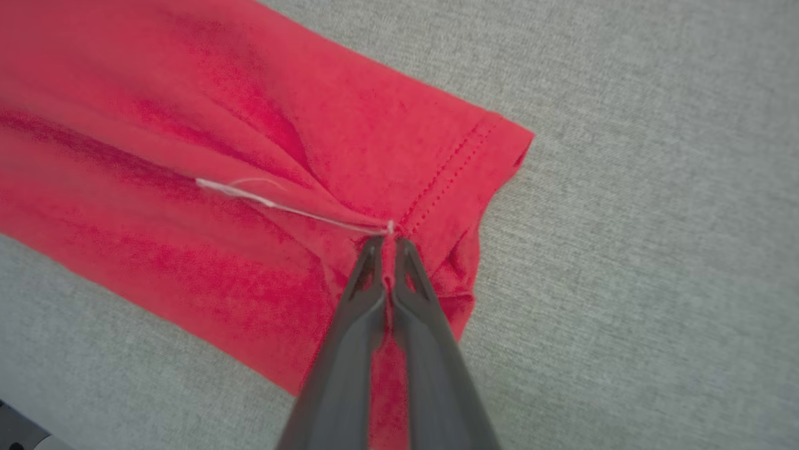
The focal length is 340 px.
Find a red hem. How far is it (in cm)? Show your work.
Position in the image: (446, 175)
Edges: (421, 242), (513, 124)
Size in the image = √((513 - 421)² + (242 - 124)²) = 150 px
Real size ≈ 5.1 cm
Depth = focal length × real size / size in the image = 340 × 5.1 / 150 = 11.6 cm
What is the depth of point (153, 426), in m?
0.137
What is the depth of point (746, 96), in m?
0.122
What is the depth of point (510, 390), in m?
0.118
